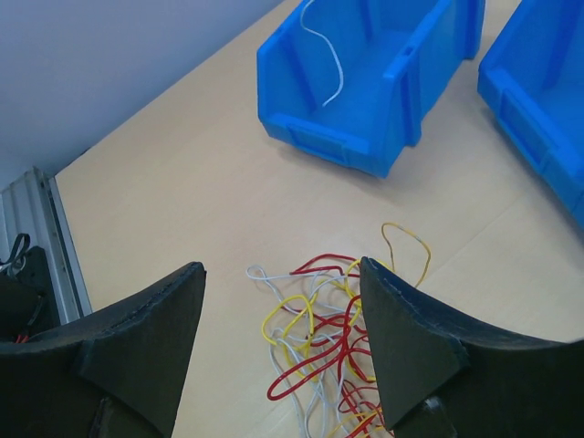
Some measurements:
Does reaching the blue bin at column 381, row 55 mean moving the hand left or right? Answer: That's right.
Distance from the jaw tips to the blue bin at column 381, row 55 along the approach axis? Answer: I'd say 0.369 m.
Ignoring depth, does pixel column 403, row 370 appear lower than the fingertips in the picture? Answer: Yes.
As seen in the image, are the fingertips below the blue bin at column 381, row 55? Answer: Yes.
